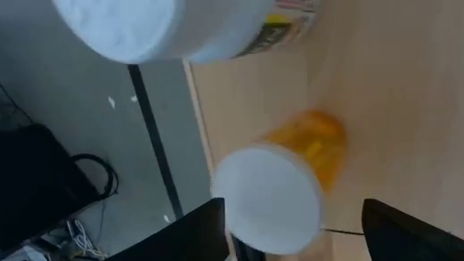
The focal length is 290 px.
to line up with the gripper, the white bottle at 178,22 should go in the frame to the right.
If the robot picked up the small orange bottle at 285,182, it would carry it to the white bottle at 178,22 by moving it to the left in the frame.
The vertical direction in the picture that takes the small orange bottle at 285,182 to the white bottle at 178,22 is up.
